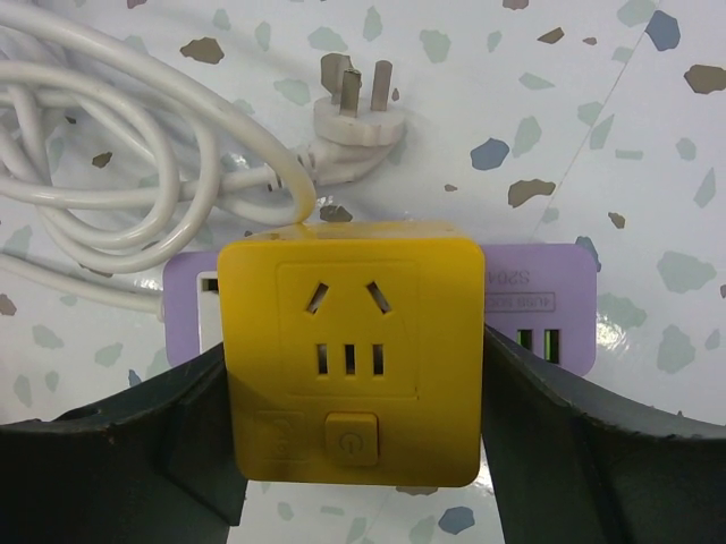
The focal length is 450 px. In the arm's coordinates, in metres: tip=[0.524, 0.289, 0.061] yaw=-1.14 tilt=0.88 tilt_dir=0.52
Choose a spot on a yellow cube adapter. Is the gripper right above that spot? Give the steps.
Yellow cube adapter: at (354, 320)
Going straight down, the gripper lands at: (367, 332)
Gap right in the image ~ 0.002 m
Gap up in the image ~ 0.009 m
Image right, in the arm's axes = (cos(yaw), sin(yaw)) = (cos(-1.14), sin(-1.14)) = (0.418, -0.909)
Image up, in the arm's axes = (-sin(yaw), cos(yaw)) = (0.909, 0.418)
Move = gap right * image right + gap up * image up = 0.002 * (0.418, -0.909) + 0.009 * (0.909, 0.418) = (0.009, 0.002) m
New position = tip + move = (0.524, 0.289) + (0.009, 0.002) = (0.533, 0.291) m
Length of the move = sqrt(0.009**2 + 0.002**2) = 0.009 m
Lined up (within 0.02 m)? 0.009 < 0.02, so yes
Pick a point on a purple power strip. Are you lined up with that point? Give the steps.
Purple power strip: at (540, 283)
Going straight down, the gripper lands at: (367, 332)
Gap right in the image ~ 0.058 m
Gap up in the image ~ 0.016 m
Image right, in the arm's axes = (cos(yaw), sin(yaw)) = (cos(-1.14), sin(-1.14)) = (0.418, -0.909)
Image up, in the arm's axes = (-sin(yaw), cos(yaw)) = (0.909, 0.418)
Move = gap right * image right + gap up * image up = 0.058 * (0.418, -0.909) + 0.016 * (0.909, 0.418) = (0.039, -0.046) m
New position = tip + move = (0.524, 0.289) + (0.039, -0.046) = (0.563, 0.243) m
Length of the move = sqrt(0.039**2 + (-0.046)**2) = 0.060 m
Lined up (within 0.02 m)? 0.060 >= 0.02, so no
